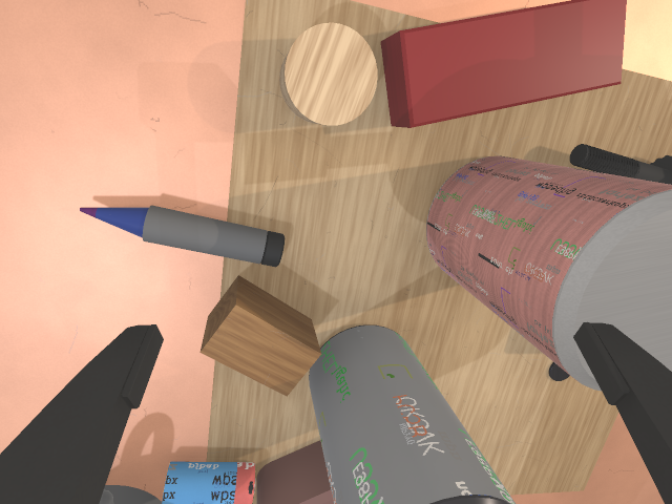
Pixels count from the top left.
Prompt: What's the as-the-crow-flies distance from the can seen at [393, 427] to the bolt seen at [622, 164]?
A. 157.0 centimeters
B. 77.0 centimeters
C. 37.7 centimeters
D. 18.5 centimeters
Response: D

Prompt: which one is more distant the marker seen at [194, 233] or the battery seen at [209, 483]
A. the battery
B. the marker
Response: A

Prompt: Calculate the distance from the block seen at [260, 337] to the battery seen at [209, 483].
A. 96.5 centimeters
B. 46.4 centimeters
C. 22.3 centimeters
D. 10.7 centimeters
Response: D

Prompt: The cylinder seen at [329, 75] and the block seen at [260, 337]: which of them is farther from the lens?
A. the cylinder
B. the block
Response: B

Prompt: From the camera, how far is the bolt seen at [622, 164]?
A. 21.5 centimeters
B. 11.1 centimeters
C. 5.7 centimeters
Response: A

